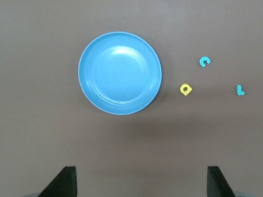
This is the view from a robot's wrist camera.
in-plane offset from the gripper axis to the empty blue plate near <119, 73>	8.0cm to the left, 6.2cm up
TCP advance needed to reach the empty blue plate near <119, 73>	38.2cm
